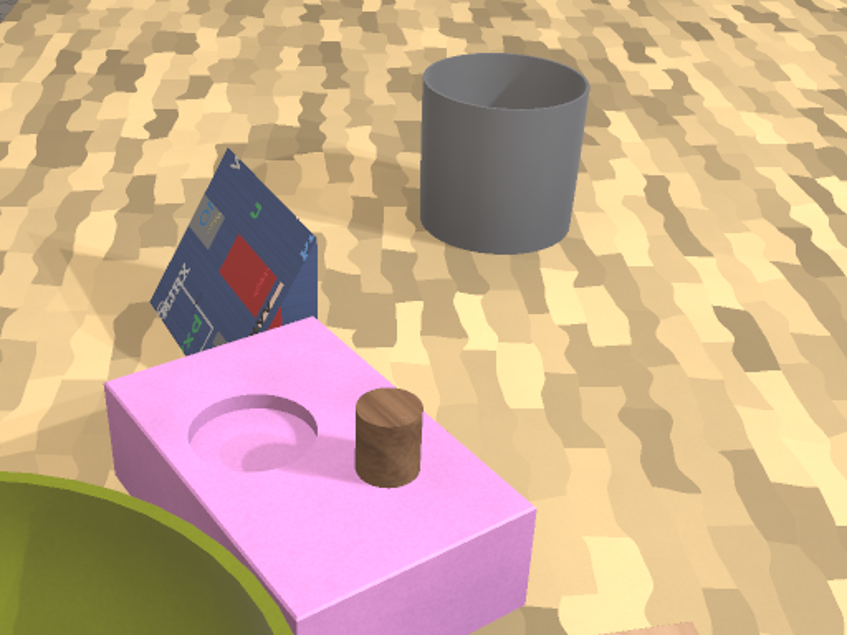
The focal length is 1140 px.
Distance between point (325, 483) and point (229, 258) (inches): 4.0
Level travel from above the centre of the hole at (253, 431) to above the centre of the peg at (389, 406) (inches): 1.2
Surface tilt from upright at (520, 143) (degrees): 1
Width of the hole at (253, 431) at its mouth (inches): 1.1
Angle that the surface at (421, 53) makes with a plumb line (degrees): 90
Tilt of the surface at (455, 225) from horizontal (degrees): 88
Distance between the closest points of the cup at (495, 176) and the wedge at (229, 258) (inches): 2.8
